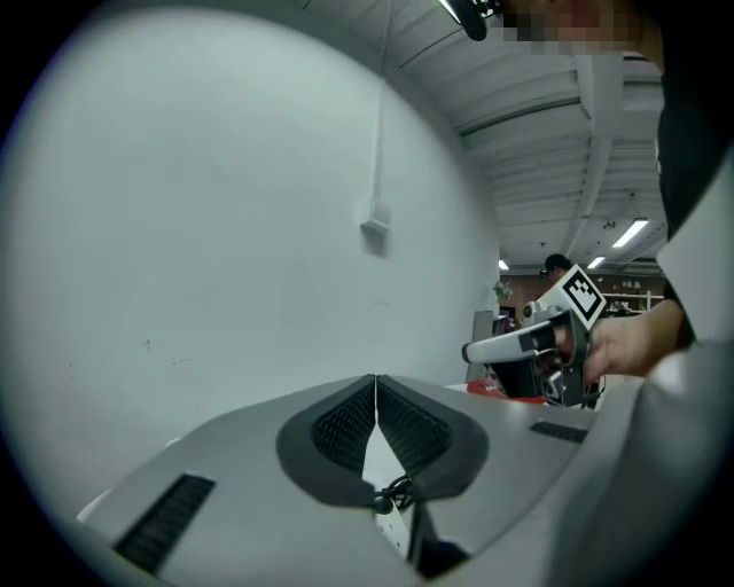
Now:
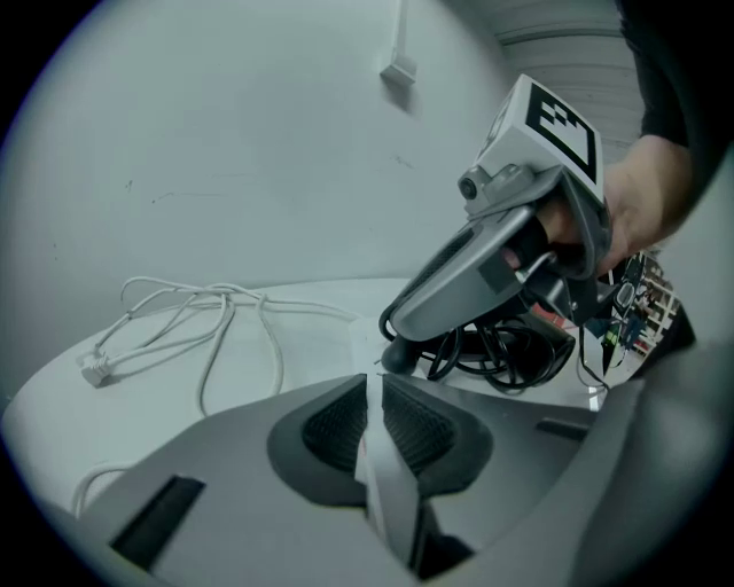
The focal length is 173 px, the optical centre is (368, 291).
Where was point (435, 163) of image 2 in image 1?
[407, 292]
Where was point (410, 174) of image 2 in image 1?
[387, 311]
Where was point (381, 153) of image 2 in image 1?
[363, 303]
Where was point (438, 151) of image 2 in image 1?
[410, 281]
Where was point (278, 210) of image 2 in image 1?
[284, 370]
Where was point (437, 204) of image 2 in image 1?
[412, 325]
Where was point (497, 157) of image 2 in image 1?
moved
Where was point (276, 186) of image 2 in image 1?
[282, 352]
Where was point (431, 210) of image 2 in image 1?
[407, 331]
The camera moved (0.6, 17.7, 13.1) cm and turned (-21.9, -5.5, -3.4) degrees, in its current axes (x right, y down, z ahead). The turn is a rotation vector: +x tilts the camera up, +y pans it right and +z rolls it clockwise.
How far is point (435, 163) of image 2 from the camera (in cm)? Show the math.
Match in image 1: (407, 292)
Lens distortion: too large to triangulate
Depth by eye ≈ 44.6 cm
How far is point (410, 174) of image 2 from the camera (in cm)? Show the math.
Match in image 1: (387, 311)
Lens distortion: too large to triangulate
Depth by eye ≈ 41.6 cm
